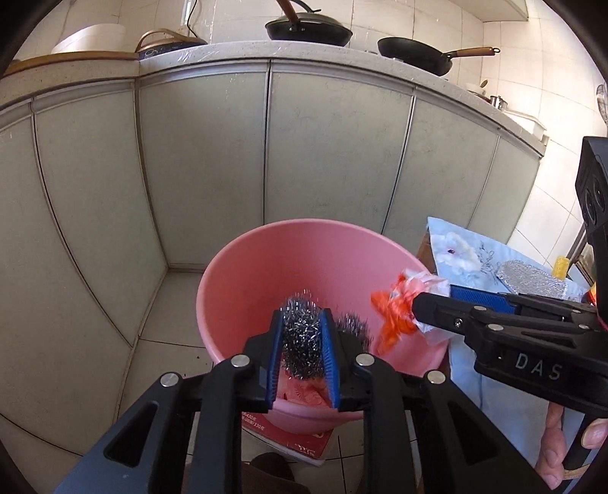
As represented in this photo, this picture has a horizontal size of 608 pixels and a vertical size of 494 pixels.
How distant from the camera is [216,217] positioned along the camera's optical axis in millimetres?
690

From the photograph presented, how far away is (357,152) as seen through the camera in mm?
592

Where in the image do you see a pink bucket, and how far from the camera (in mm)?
(265, 266), 278 mm

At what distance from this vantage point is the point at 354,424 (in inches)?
18.82

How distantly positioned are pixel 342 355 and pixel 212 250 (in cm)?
76.1

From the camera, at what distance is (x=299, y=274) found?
309 mm

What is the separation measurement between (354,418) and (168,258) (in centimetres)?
84.7

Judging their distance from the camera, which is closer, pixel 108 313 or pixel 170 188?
pixel 108 313

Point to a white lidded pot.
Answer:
(91, 38)

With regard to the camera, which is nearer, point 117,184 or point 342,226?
point 342,226

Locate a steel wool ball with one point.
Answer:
(304,342)

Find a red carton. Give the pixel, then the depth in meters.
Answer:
[304,440], 0.267 meters

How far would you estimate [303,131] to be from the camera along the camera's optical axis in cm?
54.8

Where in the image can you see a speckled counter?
(213, 53)

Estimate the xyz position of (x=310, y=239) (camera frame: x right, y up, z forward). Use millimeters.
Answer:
(9, 22, 286)

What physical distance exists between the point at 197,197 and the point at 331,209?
0.414 meters

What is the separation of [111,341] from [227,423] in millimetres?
615

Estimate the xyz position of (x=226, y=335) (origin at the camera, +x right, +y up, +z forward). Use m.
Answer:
(-0.066, -0.067, 0.189)

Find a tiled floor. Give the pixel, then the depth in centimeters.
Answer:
[167,304], 70.7 centimeters

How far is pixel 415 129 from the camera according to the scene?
544 millimetres

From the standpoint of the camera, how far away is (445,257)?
0.838 feet

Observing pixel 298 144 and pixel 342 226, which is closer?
pixel 342 226

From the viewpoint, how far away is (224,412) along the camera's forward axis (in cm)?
5.2
